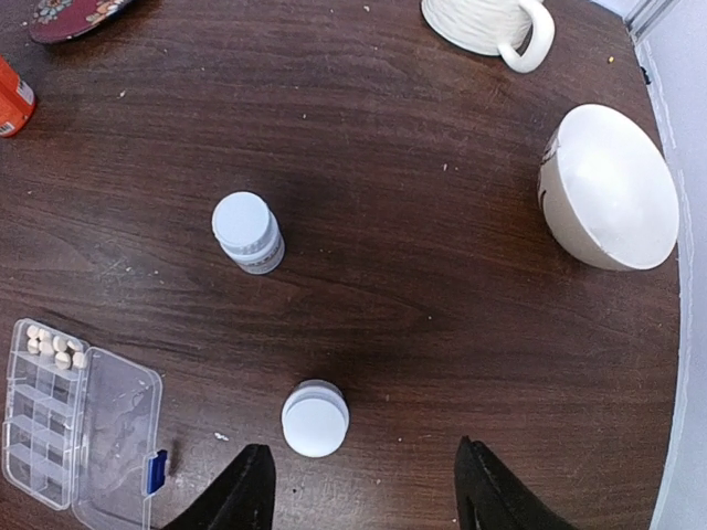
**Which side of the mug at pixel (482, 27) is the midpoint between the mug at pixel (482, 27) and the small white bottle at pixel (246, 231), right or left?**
Left.

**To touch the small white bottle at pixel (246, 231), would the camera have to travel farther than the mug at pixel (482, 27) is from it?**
No.

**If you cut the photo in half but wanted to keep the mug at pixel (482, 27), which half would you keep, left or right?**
Right.

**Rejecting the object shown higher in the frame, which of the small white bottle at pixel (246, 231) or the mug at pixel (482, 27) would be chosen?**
The small white bottle.

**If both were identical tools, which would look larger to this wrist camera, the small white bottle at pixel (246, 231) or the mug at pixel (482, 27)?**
The small white bottle.

